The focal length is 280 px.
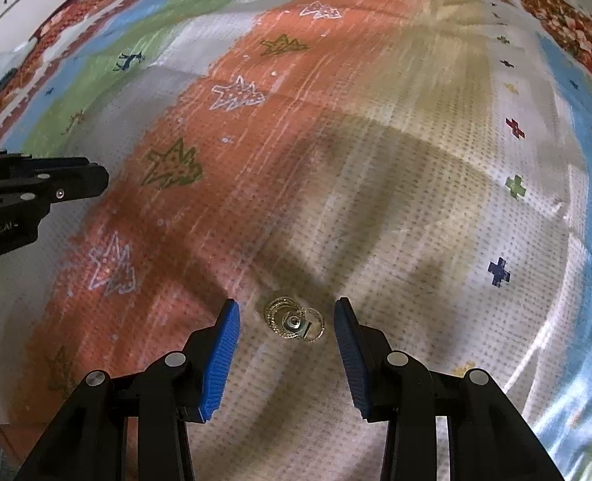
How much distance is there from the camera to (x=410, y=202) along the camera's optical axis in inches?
5.22

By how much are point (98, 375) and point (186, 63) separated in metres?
0.223

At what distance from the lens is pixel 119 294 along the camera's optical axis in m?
0.126

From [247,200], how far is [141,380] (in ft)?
0.324

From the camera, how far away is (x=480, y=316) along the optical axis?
0.370 ft

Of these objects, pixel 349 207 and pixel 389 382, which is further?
pixel 349 207

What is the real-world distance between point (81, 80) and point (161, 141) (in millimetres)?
184

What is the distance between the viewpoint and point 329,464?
0.096 metres

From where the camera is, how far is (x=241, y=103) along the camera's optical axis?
16.2 cm

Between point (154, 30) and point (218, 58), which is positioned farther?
point (154, 30)

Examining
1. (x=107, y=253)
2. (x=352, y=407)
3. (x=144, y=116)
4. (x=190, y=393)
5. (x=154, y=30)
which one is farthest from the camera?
(x=154, y=30)

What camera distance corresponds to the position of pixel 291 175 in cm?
14.2

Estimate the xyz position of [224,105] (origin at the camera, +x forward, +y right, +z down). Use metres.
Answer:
(0.163, -0.046, -0.089)

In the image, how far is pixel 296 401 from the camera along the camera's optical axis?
10.8cm

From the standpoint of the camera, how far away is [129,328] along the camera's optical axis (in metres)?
0.120

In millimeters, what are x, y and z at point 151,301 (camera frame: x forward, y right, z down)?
(124, -72, 31)

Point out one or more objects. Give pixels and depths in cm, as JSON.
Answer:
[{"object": "striped cloth", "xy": [383, 172], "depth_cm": 13.9}]

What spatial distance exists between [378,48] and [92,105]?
0.811 ft
